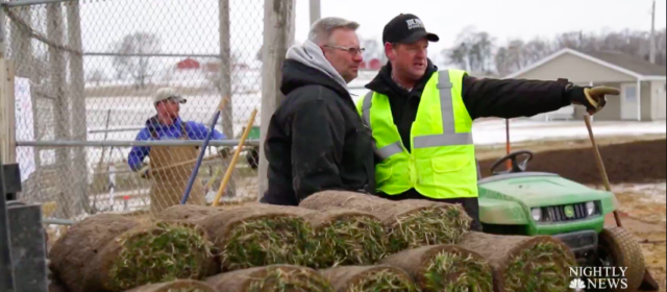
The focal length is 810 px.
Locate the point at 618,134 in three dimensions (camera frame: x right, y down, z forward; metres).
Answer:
(11.05, -0.46, 31.23)

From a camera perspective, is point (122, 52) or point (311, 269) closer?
point (311, 269)

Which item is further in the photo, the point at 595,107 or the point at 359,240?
the point at 595,107

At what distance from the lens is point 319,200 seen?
338cm

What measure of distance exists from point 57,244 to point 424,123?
202 cm

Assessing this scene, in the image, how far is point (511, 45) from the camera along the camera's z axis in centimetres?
6038

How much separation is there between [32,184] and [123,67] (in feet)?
4.64

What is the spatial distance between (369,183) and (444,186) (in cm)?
39

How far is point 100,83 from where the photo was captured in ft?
25.5

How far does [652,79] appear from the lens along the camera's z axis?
1730 inches

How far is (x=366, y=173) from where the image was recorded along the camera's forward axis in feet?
13.7

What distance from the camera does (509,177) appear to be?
6402 mm

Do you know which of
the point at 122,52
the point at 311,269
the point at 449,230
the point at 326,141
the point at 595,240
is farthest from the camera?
the point at 122,52

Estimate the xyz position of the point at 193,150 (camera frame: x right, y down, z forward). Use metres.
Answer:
(-1.51, 0.05, 8.70)

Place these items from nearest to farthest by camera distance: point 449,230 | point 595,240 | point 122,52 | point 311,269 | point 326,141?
point 311,269, point 449,230, point 326,141, point 595,240, point 122,52

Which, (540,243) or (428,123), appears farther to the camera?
(428,123)

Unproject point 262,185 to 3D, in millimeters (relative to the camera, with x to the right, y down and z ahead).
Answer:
(-461, 253, 5207)

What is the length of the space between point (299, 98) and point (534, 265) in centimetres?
152

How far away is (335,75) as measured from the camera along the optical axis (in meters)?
4.20

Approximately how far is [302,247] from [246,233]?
21 cm

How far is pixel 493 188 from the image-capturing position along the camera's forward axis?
20.1ft

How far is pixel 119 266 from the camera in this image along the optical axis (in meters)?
2.56

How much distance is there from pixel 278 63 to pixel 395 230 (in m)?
2.38
